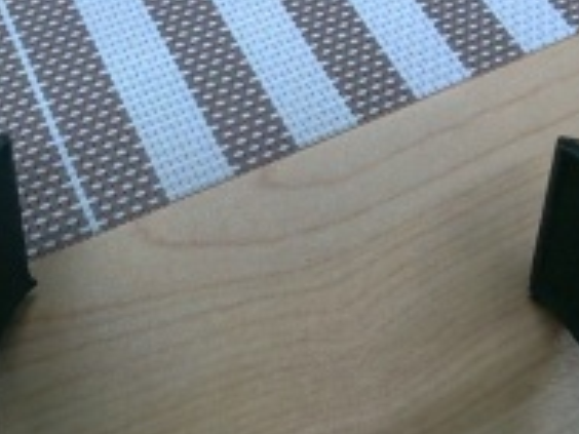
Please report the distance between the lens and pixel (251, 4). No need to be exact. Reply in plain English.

0.12 m or so.

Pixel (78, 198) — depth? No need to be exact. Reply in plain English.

Around 0.10 m.

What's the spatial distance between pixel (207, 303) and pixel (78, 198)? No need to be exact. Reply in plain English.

It's about 0.03 m.

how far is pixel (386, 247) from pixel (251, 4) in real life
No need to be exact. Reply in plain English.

Best guess: 0.05 m.

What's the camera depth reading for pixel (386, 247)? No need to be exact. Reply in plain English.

Its depth is about 0.10 m.

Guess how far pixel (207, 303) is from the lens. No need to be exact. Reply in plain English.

I'd say 0.10 m.

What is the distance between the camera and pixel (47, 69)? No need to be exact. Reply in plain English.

Its depth is about 0.11 m.

